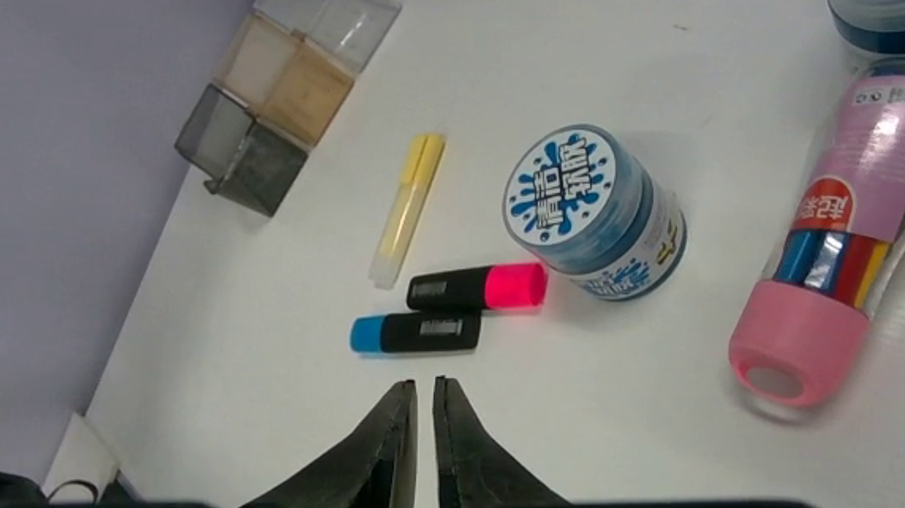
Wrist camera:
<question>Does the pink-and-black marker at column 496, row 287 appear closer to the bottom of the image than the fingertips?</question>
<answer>No.</answer>
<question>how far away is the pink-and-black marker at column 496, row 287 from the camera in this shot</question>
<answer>It's 362 mm away.</answer>
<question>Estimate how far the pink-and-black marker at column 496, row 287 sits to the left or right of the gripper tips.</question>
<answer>Estimate: 34 mm right.</answer>
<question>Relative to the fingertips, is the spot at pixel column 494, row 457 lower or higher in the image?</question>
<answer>The spot at pixel column 494, row 457 is lower in the image.</answer>
